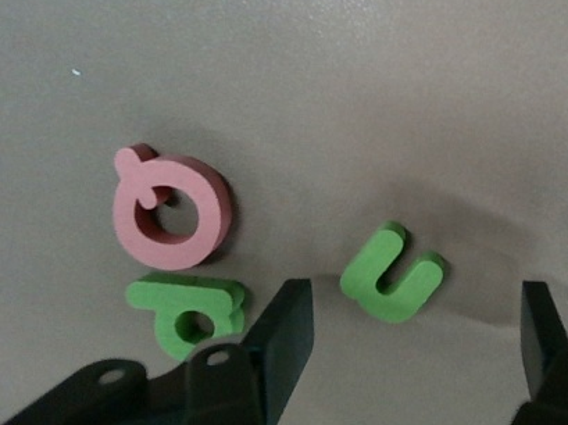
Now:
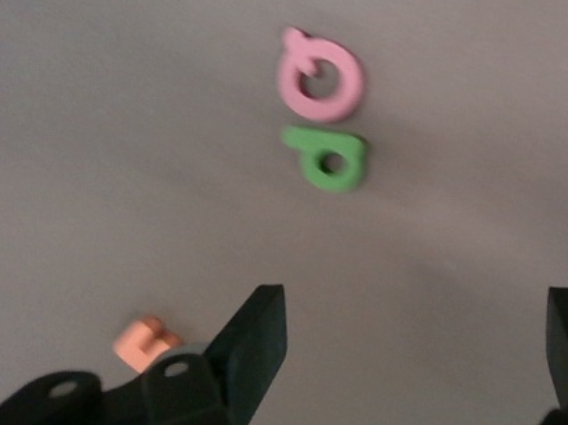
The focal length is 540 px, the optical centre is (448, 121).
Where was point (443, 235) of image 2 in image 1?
[363, 406]
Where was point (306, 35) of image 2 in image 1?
[147, 155]
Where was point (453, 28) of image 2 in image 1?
[347, 129]
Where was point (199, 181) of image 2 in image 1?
[28, 355]
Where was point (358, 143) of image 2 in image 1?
[229, 297]
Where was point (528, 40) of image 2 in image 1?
[452, 138]
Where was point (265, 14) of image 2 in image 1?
[93, 129]
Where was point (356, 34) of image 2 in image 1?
[216, 146]
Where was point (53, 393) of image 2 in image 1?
on the gripper
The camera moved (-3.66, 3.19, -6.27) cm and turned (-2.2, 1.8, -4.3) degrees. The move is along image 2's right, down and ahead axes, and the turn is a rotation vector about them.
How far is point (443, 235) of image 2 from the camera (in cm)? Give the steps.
In image 1: (363, 406)
Lens distortion: small
Without the rotation = (363, 406) rotated by (2.2, -1.8, 4.3) degrees = (327, 374)
Parallax in y = 374 - 235 = 139 px
Pixels from centre = 374 - 121 = 253 px
Depth = (focal length × move down - pixels from centre × move ahead) / parallax = (540 × 3.19 - 253 × (-6.27)) / 139 = (1722.6 - (-1586.31)) / 139 = 3308.91 / 139 = 23.8 cm
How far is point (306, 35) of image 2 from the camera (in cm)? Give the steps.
In image 1: (147, 155)
Lens distortion: small
Without the rotation = (147, 155) rotated by (2.2, -1.8, 4.3) degrees = (124, 111)
Parallax in x = 124 - 306 = -182 px
Pixels from centre = 124 - 448 = -324 px
Depth = (focal length × move right - pixels from centre × move ahead) / parallax = (540 × (-3.66) - (-324) × (-6.27)) / (-182) = (-1976.4 - 2031.48) / (-182) = -4007.88 / (-182) = 22.0 cm
